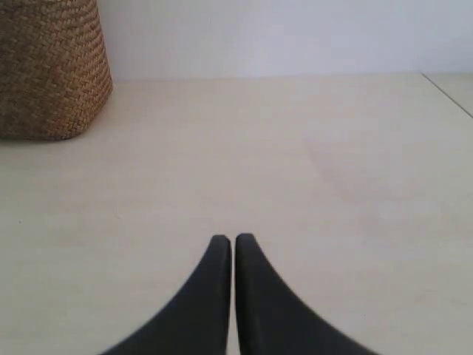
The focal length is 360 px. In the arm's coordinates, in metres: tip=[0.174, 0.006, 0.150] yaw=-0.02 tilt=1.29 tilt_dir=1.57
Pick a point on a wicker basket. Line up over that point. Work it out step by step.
Wicker basket: at (52, 70)
Where the gripper would land: below the image
Offset right in the image ≈ -0.217 m
Offset up in the image ≈ 0.335 m
Image right, in the arm's axes = (cos(yaw), sin(yaw)) = (cos(-0.02), sin(-0.02)) = (1.000, -0.020)
Image up, in the arm's axes = (-sin(yaw), cos(yaw)) = (0.020, 1.000)
Move = offset right × image right + offset up × image up = -0.217 × (1.000, -0.020) + 0.335 × (0.020, 1.000) = (-0.210, 0.339) m
Goal = tip + move = (0.174, 0.006) + (-0.210, 0.339) = (-0.036, 0.345) m
Length of the move = √((-0.210)² + 0.339²) = 0.399 m
Already lined up (within 0.02 m)? 0.399 ≥ 0.02, so no
